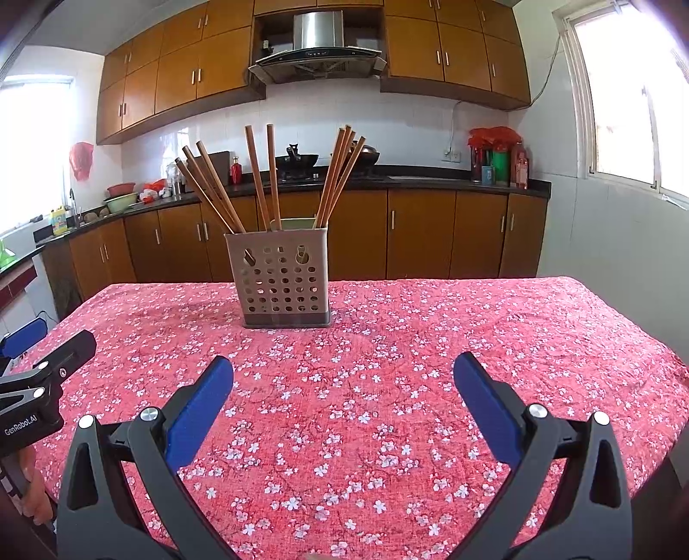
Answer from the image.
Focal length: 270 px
Identify the one closer to the camera: the spot at pixel <502, 218> or the spot at pixel <381, 347>.

spot at pixel <381, 347>

Is it the spot at pixel <231, 277> or the spot at pixel <287, 460> that's farther from the camera?

spot at pixel <231, 277>

Tell me how far it is between the spot at pixel <287, 460> and the spot at pixel <569, 260>. Give it in m. Leave out the unit.

1.82

depth from camera for the spot at pixel <415, 243>
Give it in m. Leave out the unit.

1.52

the depth at the spot at pixel <241, 212> (m)? Leave out the unit.

1.44

What is the distance between the camera and the spot at pixel <569, 260> (m)? Leave out the unit.

1.22

what is distance between the spot at pixel <231, 277> and the spot at pixel <502, 218>
Give it in m. Leave out the unit.

1.77

